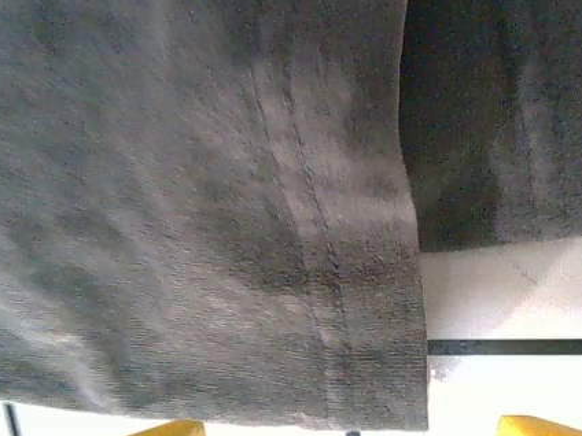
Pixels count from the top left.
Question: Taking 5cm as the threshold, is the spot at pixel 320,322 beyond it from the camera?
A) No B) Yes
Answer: B) Yes

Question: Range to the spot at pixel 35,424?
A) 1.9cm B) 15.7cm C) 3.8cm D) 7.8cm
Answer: B) 15.7cm

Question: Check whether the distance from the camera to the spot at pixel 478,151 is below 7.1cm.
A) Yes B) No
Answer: B) No

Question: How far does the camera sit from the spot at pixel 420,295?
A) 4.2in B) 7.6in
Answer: A) 4.2in

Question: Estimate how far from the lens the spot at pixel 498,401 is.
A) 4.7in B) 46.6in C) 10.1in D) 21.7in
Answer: A) 4.7in

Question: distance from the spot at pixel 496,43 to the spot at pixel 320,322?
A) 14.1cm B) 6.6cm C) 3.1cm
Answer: B) 6.6cm

